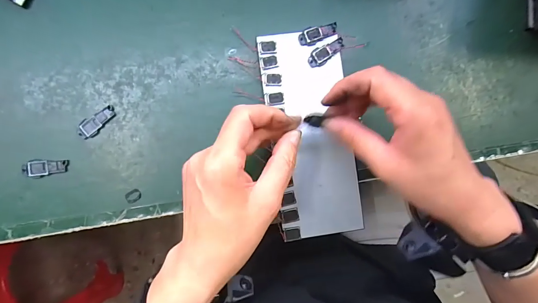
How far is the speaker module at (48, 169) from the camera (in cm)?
28.2
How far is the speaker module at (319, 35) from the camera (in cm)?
29.6
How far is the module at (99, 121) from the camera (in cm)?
28.6
